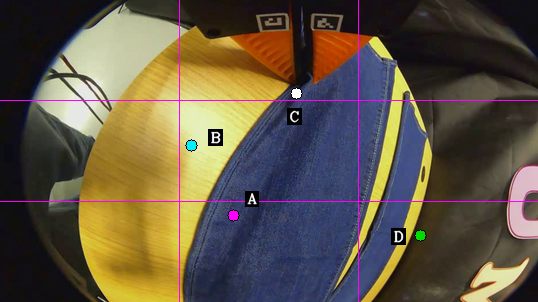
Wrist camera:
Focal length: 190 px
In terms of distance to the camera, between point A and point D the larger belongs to point D.
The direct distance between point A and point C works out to 0.111 m.
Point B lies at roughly 0.102 m from the camera.
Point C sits 0.136 m from the camera.
